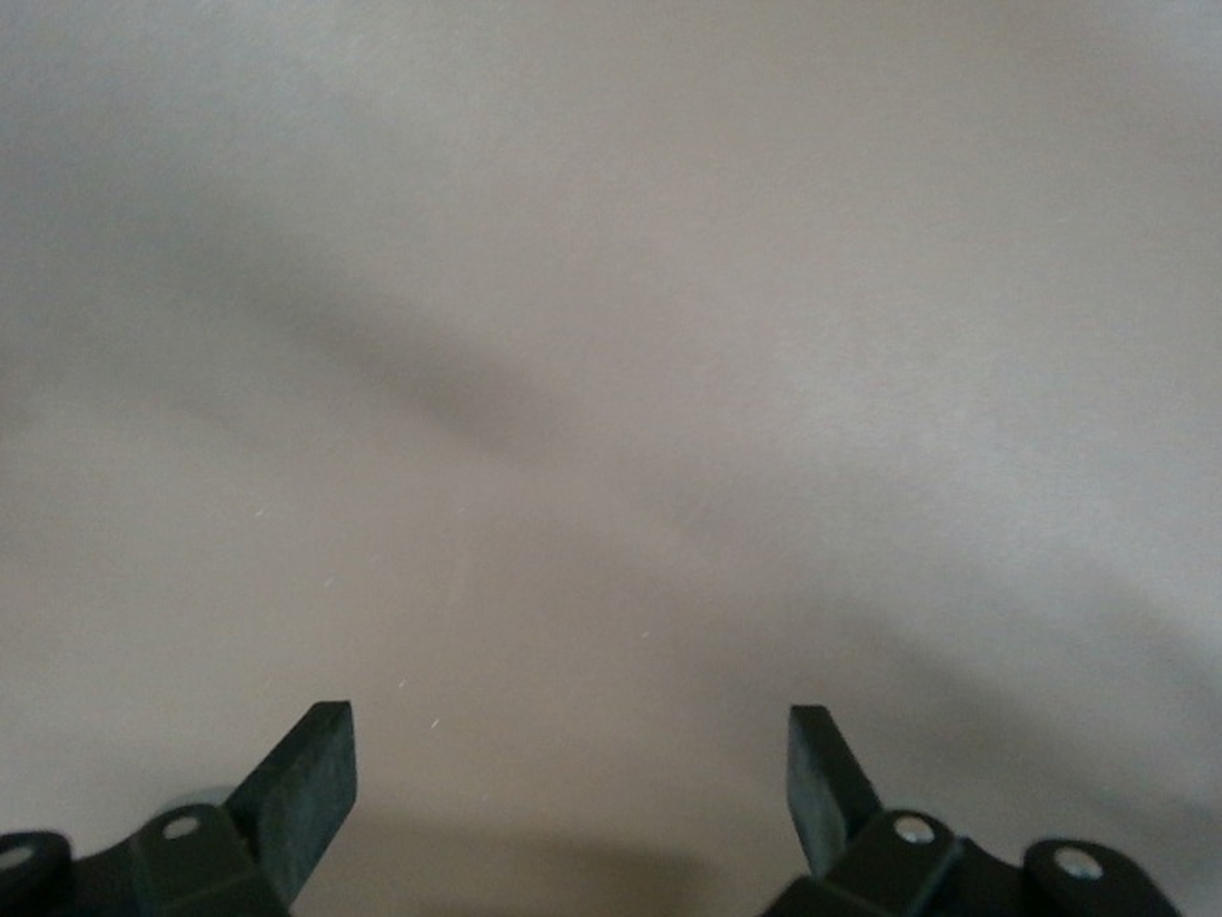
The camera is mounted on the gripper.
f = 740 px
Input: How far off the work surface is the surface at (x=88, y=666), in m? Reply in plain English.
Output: Its height is 0.000 metres.
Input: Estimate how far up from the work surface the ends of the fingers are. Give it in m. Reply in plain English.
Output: The drop is 0.170 metres.
